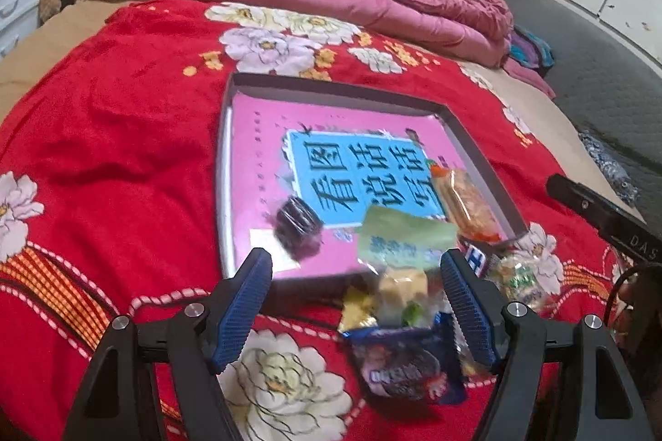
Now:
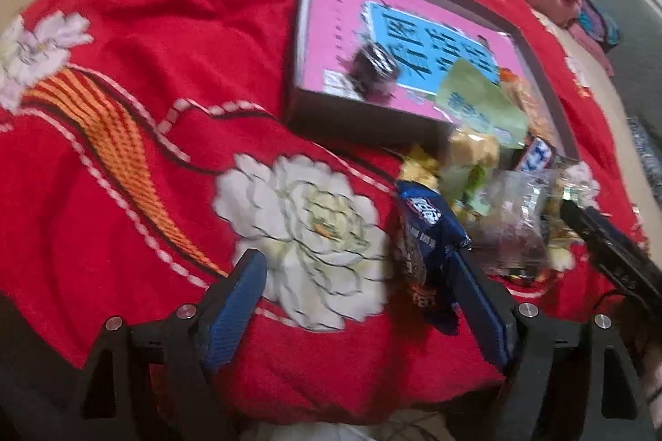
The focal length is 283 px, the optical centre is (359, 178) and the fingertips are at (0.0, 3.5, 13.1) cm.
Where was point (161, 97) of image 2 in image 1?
[117, 289]
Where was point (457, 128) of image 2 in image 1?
[382, 274]
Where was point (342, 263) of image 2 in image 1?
[296, 411]
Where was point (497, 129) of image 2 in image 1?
[426, 252]
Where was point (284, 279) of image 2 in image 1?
[254, 433]
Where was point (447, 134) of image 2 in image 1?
[374, 280]
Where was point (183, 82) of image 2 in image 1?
[131, 274]
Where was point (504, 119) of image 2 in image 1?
[431, 239]
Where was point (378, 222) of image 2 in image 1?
[326, 368]
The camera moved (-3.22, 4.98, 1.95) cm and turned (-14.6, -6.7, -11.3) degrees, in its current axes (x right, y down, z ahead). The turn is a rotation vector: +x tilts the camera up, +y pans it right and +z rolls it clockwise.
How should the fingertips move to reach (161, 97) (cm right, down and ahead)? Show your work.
In image 1: (117, 289)
Lens distortion: too large to triangulate
Estimated depth: about 11.9 cm
Right of the camera: about -10.5 cm
Down from the camera: about -4.3 cm
From the fingertips = (right, down, depth) - fingertips = (-10.5, -4.3, 11.9) - (0.0, 3.5, 13.1) = (-10.5, -7.8, -1.2) cm
Is that point where the fingertips would close? no
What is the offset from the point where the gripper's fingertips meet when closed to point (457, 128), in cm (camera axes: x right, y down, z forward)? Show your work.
In image 1: (382, 274)
Lens distortion: too large to triangulate
Estimated depth: about 15.9 cm
Right of the camera: about 5.8 cm
Down from the camera: about -3.0 cm
From the fingertips = (right, down, depth) - fingertips = (5.8, -3.0, 15.9) - (0.0, 3.5, 13.1) = (5.8, -6.5, 2.8) cm
Is that point where the fingertips would close? no
